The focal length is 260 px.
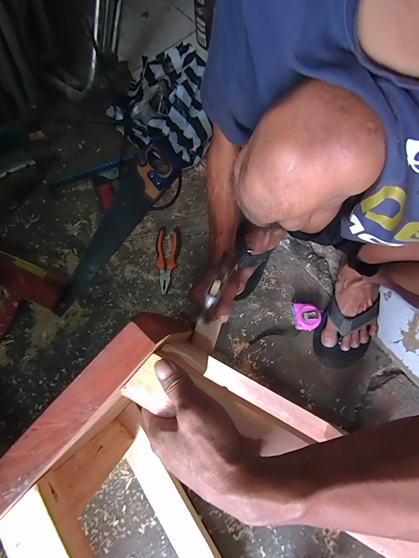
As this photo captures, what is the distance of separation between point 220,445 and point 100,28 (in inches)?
32.85

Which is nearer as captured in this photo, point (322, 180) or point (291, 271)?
point (322, 180)

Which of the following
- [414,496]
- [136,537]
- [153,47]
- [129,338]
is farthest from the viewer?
[153,47]

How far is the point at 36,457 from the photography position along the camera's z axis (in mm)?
245

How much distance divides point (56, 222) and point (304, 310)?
0.64m

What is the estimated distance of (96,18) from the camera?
22.10 inches

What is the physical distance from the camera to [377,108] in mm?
182

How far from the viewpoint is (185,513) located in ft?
1.62

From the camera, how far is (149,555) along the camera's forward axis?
0.50m

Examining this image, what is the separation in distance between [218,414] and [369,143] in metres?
0.25

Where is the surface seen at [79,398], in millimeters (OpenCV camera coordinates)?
(-127, 117, 253)

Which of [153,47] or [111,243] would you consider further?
[153,47]

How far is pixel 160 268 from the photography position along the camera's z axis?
2.007 feet

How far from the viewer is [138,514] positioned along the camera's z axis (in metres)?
0.51

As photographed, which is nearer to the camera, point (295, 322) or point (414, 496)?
point (414, 496)

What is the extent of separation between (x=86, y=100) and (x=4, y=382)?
2.355 ft

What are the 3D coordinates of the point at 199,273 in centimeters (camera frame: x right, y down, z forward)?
(-2.5, -1.3, 62.6)

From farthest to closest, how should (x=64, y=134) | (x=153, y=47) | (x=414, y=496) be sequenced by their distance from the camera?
1. (x=153, y=47)
2. (x=64, y=134)
3. (x=414, y=496)

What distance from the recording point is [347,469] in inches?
7.52

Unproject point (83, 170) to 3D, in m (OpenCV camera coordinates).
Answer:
(-0.333, -0.286, 0.683)

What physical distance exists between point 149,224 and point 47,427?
19.53 inches

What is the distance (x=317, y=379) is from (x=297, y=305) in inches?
6.50

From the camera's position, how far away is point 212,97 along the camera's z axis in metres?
0.35
